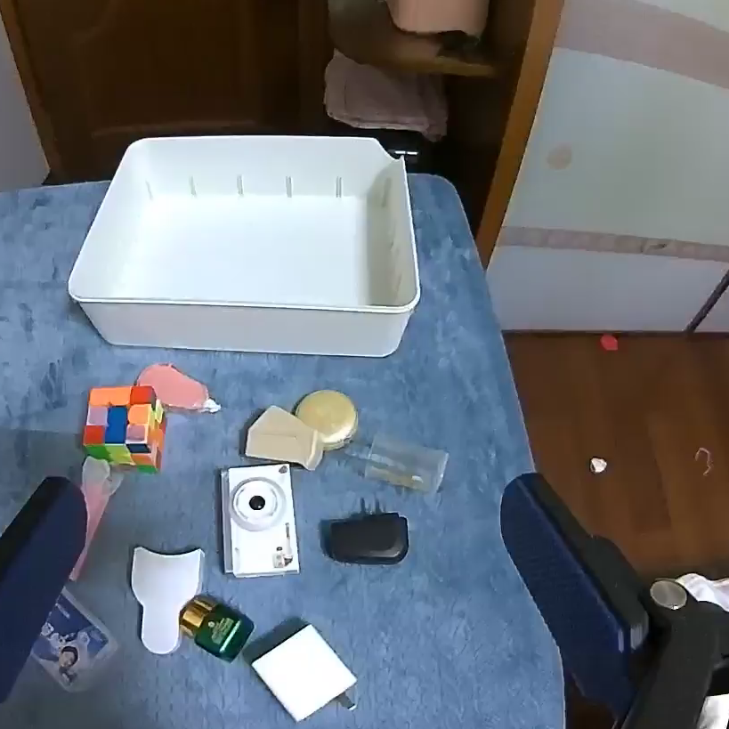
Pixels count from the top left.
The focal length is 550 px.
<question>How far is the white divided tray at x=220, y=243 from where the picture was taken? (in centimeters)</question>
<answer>about 60.2 cm</answer>
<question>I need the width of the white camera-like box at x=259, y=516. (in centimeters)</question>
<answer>about 5.4 cm</answer>
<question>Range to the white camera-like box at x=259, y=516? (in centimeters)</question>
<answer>about 40.1 cm</answer>
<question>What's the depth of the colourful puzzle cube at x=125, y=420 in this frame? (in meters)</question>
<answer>about 0.416 m</answer>
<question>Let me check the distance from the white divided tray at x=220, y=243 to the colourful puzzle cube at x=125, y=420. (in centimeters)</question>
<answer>about 25.5 cm</answer>
